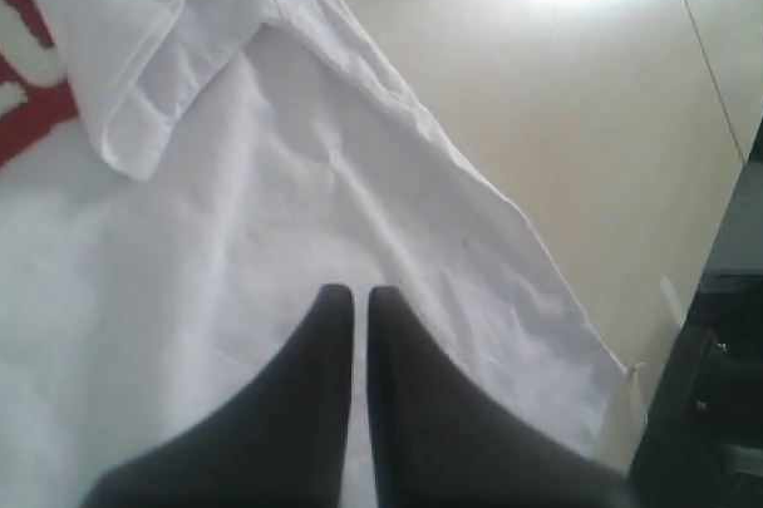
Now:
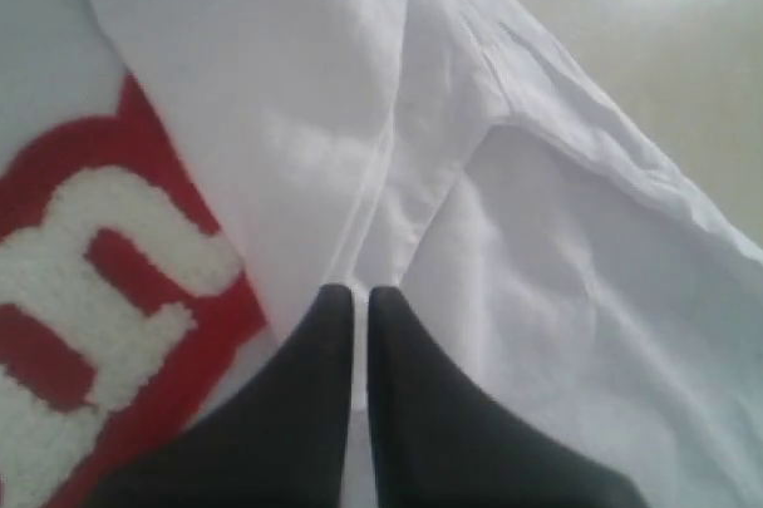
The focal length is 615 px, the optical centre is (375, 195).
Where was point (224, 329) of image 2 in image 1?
[47, 108]
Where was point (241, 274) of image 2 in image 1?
[64, 77]
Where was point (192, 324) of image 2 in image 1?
[24, 99]
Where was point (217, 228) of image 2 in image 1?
[51, 44]
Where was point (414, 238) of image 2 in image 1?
[197, 85]
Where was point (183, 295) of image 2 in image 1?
[21, 79]
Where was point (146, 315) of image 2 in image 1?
out of view
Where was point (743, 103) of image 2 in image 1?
[492, 75]
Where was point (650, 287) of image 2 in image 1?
[384, 175]
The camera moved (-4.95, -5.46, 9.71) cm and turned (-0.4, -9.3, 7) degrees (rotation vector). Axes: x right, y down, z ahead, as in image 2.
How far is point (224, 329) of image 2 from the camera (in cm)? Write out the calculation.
Same point in image 1: (47, 108)
Lens distortion: small
With the camera's turn undone = (47, 108) rotated by (0.4, 9.3, -7) degrees = (158, 142)
Disparity in y = 142 - 329 = -187 px
Pixels from centre = 142 - 195 = -53 px
Depth = (focal length × move down - pixels from centre × move ahead) / disparity = (615 × (-5.46) - (-53) × 9.71) / (-187) = (-3357.9 - (-514.63)) / (-187) = -2843.27 / (-187) = 15.2 cm
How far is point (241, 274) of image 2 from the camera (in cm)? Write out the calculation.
Same point in image 1: (64, 77)
Lens distortion: small
With the camera's turn undone = (64, 77) rotated by (0.4, 9.3, -7) degrees = (169, 111)
Disparity in y = 111 - 274 = -163 px
Pixels from centre = 111 - 195 = -84 px
Depth = (focal length × move down - pixels from centre × move ahead) / disparity = (615 × (-5.46) - (-84) × 9.71) / (-163) = (-3357.9 - (-815.64)) / (-163) = -2542.26 / (-163) = 15.6 cm
